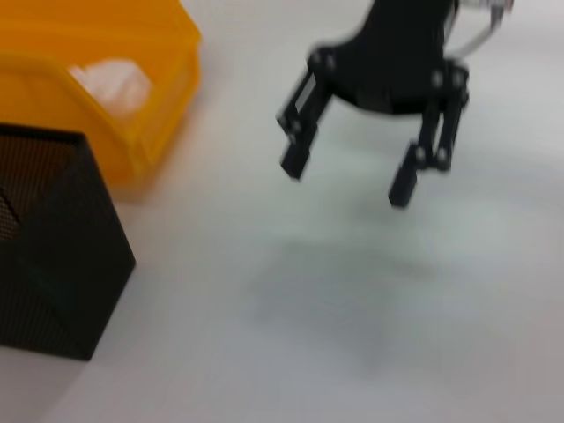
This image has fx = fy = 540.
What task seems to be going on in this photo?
A robot gripper seems to be moving over a table with containers on it, perhaps to pick something up or put it away, though the exact goal isn't clear.
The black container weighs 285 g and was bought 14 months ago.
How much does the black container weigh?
285 g
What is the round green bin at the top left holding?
The bin there is orange-yellow and angular, not round and green; something whitish is in it.
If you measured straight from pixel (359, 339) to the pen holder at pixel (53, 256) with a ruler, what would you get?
170 mm
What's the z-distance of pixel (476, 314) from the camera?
317 mm
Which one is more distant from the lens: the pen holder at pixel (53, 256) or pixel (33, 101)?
Pixel (33, 101)
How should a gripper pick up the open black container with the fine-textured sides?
Grip it gently by one side wall near the rim and keep it upright so nothing inside spills.
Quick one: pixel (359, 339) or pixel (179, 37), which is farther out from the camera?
Pixel (179, 37)
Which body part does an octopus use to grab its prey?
An octopus grabs its prey with its arms, which are lined with suckers.
